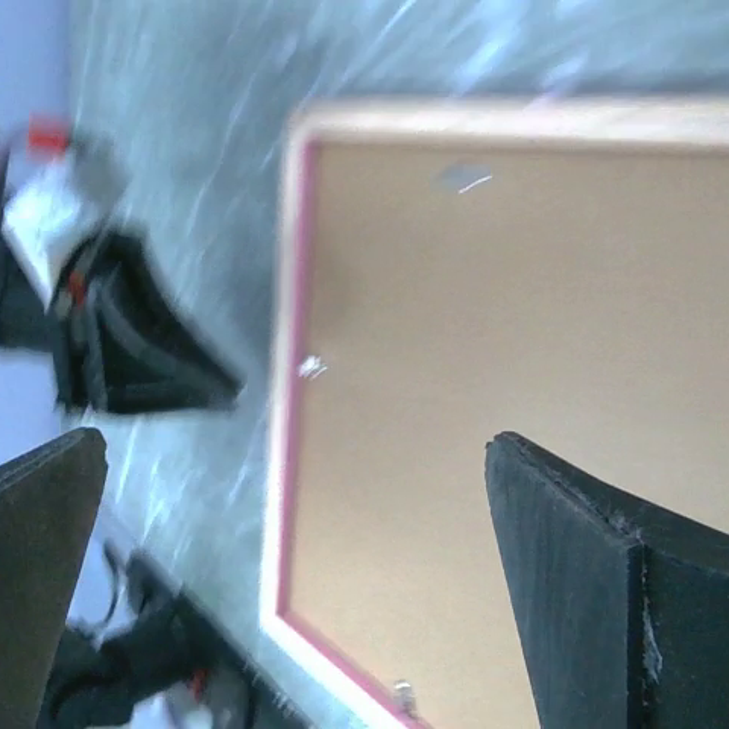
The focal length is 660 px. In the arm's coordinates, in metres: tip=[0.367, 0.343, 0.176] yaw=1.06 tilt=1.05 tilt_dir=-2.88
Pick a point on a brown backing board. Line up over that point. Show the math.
Brown backing board: pixel (664, 302)
Going straight down, the gripper lands at: (642, 355)
Offset right in the image ~ 0.007 m
Offset up in the image ~ 0.021 m
Image right, in the arm's axes = (cos(yaw), sin(yaw)) = (cos(1.06), sin(1.06)) = (0.489, 0.872)
Image up, in the arm's axes = (-sin(yaw), cos(yaw)) = (-0.872, 0.489)
Move = offset right * image right + offset up * image up = 0.007 * (0.489, 0.872) + 0.021 * (-0.872, 0.489) = (-0.015, 0.016) m
New position = tip + move = (0.367, 0.343) + (-0.015, 0.016) = (0.352, 0.359) m
Distance to move = sqrt((-0.015)**2 + 0.016**2) = 0.022 m
Lined up before moving (within 0.02 m)? 0.022 >= 0.02, so no
